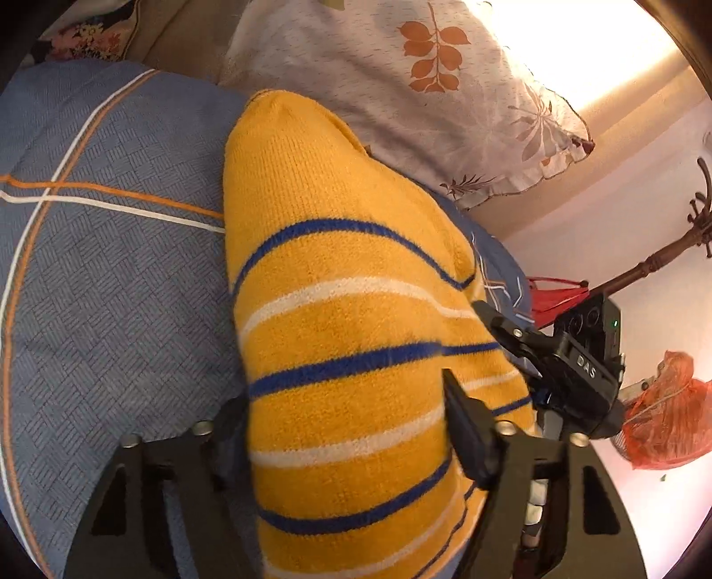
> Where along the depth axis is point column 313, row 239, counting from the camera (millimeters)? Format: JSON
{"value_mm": 87}
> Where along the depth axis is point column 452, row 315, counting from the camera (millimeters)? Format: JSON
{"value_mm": 117}
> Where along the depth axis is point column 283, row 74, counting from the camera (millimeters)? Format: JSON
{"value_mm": 184}
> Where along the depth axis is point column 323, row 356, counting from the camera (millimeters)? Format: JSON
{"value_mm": 75}
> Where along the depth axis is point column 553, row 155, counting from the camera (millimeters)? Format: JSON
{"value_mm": 293}
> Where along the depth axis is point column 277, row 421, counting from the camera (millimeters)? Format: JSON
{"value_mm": 72}
